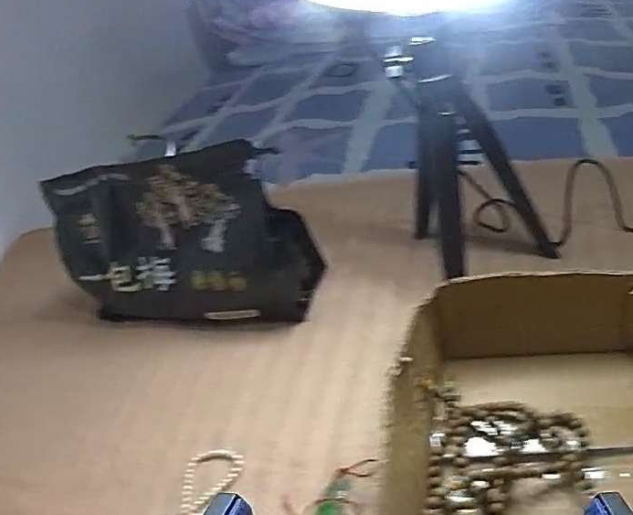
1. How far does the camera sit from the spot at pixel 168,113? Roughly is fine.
108 centimetres
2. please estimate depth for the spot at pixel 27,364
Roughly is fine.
50 centimetres
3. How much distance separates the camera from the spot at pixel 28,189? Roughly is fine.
75 centimetres
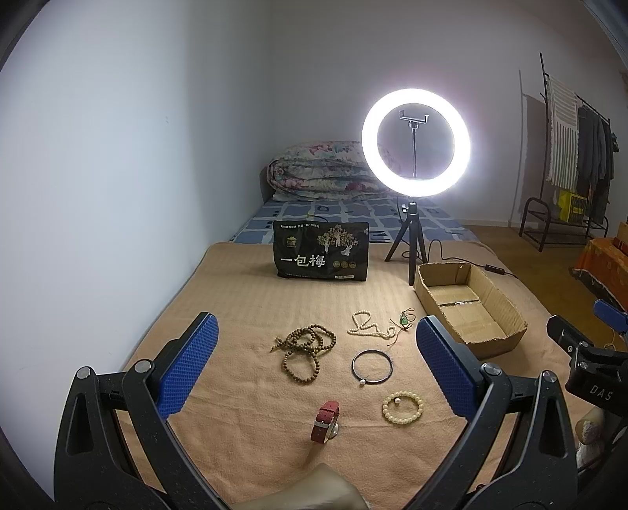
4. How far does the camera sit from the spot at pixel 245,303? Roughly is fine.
52 centimetres
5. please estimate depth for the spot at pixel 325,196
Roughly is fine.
132 centimetres
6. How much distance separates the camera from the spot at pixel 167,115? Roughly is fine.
45 centimetres
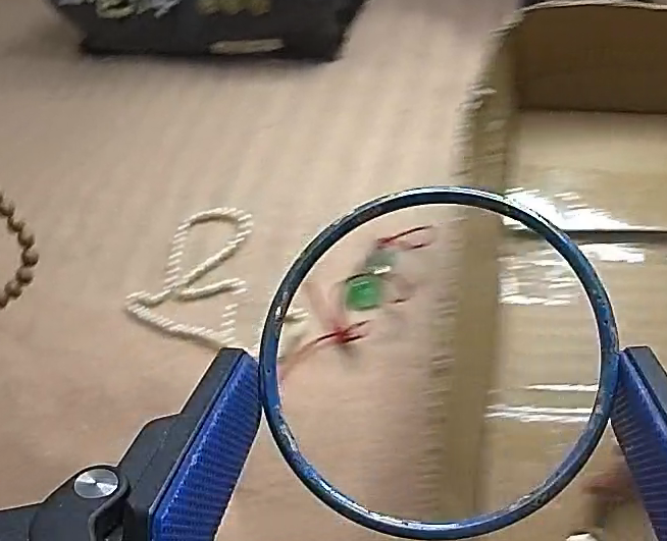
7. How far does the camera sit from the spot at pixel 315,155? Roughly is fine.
32 centimetres
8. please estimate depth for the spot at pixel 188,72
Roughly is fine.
40 centimetres
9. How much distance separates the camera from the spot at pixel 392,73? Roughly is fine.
35 centimetres
